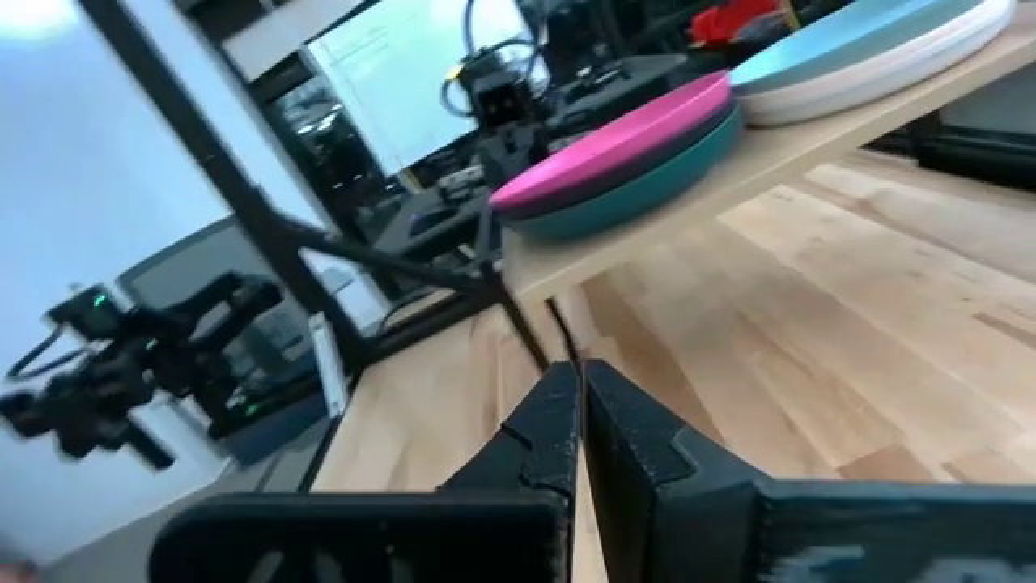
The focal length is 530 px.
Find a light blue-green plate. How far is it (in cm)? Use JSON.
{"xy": [624, 203], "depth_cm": 33.0}
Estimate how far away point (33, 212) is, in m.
2.29
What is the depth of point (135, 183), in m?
2.35
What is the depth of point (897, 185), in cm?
51.8
